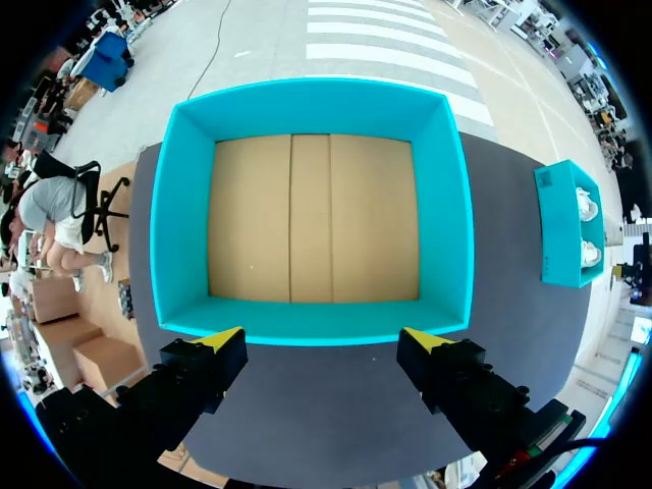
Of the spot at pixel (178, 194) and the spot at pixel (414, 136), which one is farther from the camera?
The spot at pixel (414, 136) is the farther one.
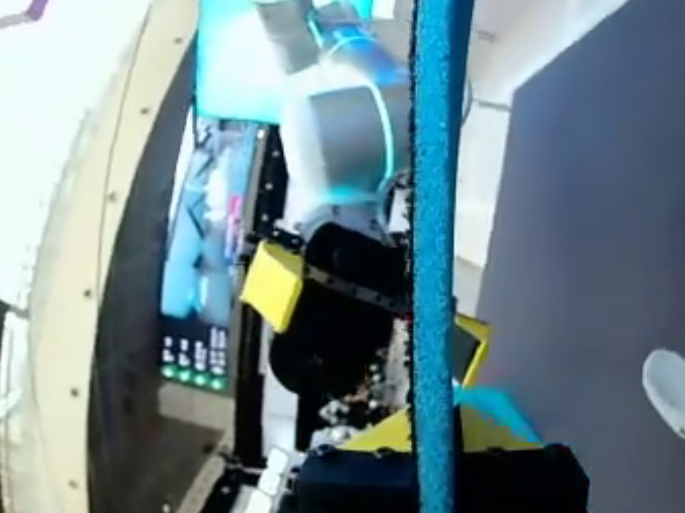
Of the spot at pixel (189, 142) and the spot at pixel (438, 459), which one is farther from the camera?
The spot at pixel (189, 142) is the farther one.
